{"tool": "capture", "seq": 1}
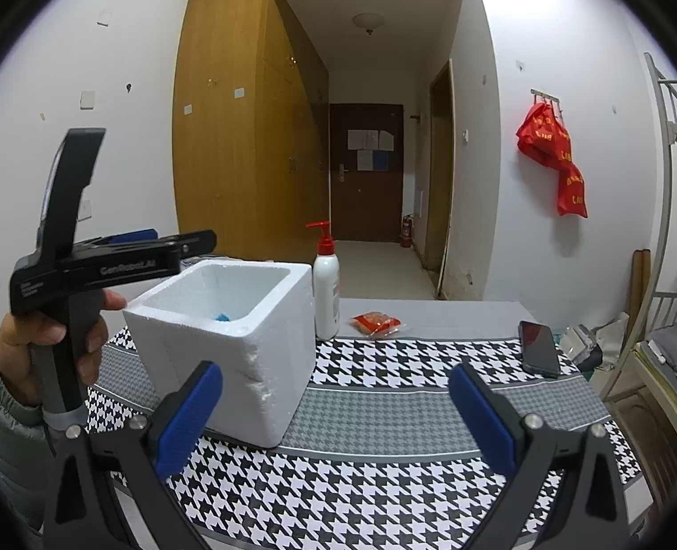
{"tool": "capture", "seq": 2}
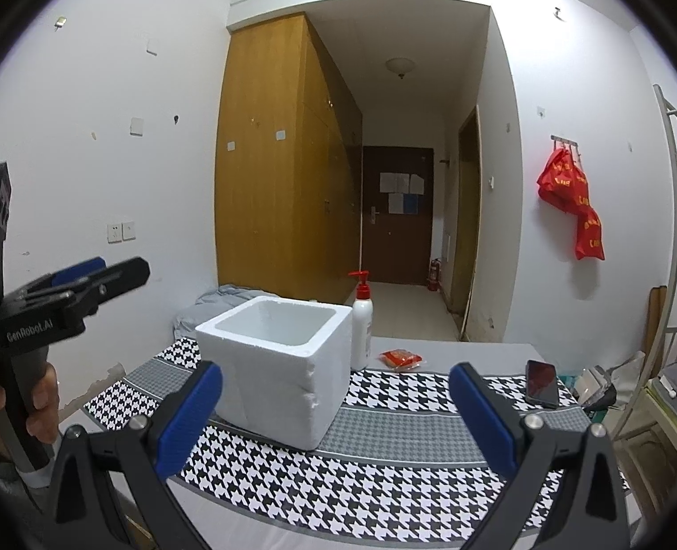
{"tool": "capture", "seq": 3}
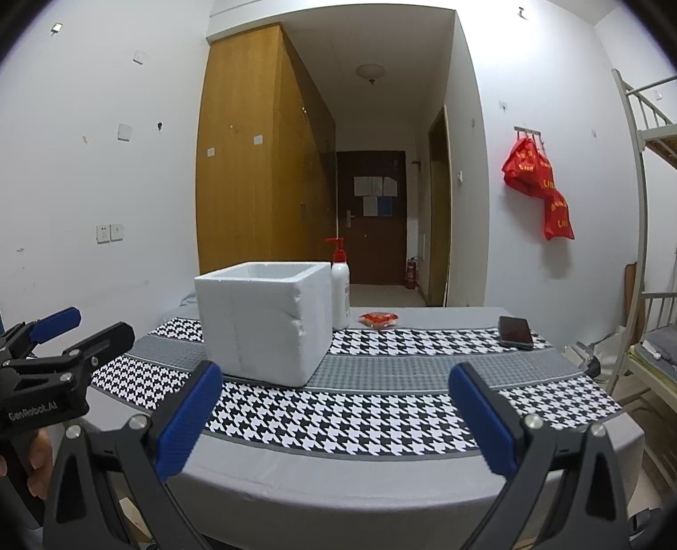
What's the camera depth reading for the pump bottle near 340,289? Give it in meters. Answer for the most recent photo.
Roughly 0.58 m.
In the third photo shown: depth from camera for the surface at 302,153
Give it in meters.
Roughly 2.19 m.
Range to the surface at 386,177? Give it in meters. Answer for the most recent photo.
Roughly 3.86 m.
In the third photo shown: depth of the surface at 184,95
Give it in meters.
Roughly 1.32 m.
